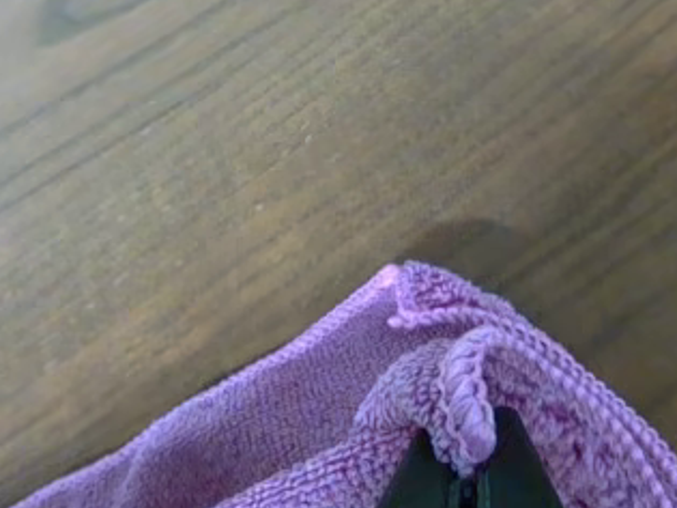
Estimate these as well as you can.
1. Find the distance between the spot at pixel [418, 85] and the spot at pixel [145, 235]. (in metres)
Roughly 0.095 metres in a straight line.
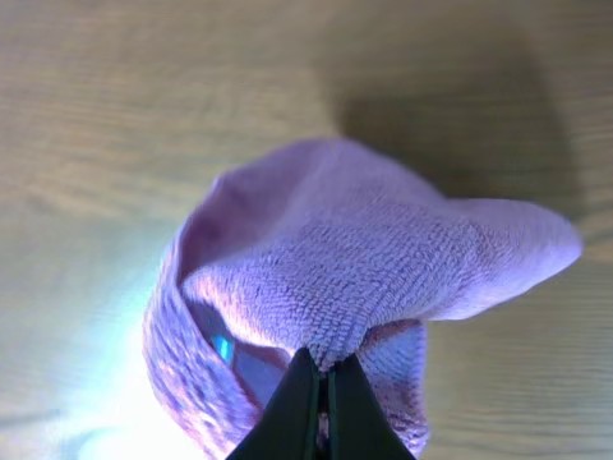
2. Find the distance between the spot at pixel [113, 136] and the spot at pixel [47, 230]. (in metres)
Roughly 0.102 metres in a straight line.
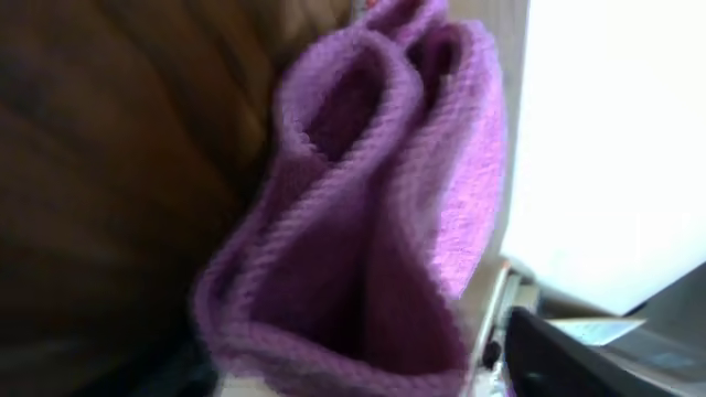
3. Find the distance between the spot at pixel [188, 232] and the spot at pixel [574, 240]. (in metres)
Roughly 0.911 metres in a straight line.
